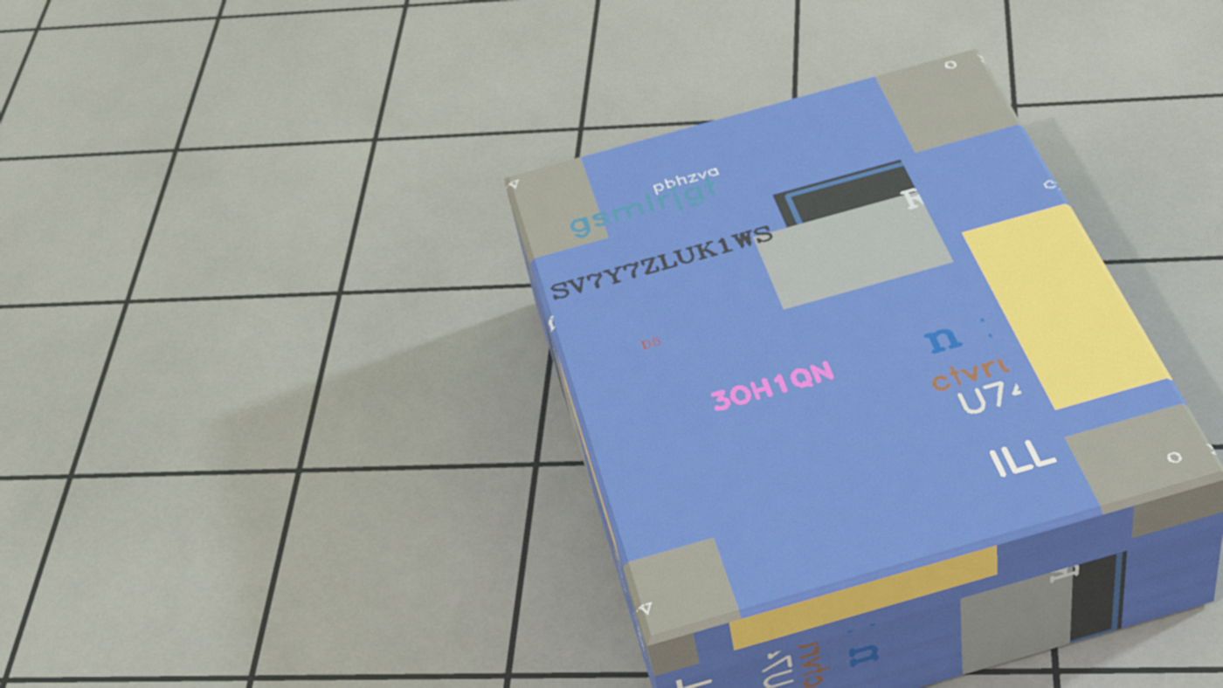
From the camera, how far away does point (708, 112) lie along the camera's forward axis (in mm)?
345

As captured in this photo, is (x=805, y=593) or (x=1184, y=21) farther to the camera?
(x=1184, y=21)

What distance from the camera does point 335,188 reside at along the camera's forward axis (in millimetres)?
345

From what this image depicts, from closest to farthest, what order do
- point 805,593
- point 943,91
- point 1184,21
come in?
1. point 805,593
2. point 943,91
3. point 1184,21

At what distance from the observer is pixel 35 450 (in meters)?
0.315

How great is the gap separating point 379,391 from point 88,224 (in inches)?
2.77

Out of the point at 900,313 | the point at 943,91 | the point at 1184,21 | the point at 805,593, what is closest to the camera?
the point at 805,593

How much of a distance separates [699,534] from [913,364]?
0.038 meters

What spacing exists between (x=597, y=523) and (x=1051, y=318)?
70mm

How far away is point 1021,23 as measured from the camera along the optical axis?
348 millimetres

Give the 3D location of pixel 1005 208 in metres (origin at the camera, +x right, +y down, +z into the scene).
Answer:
(0.054, -0.019, 0.281)

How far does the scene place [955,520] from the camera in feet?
0.810

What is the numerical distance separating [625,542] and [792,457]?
0.024m

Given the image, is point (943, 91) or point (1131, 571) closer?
point (1131, 571)

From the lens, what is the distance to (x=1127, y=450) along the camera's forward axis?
0.250 metres

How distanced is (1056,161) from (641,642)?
0.378ft

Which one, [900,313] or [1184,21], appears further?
[1184,21]

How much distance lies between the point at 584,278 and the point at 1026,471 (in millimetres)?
69

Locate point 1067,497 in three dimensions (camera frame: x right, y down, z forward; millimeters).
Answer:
(55, 19, 247)

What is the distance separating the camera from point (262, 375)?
319mm

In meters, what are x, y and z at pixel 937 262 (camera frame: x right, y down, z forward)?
(0.044, -0.011, 0.276)

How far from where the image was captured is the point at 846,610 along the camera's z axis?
0.247 meters

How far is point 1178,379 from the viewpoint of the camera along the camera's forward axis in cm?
29.2
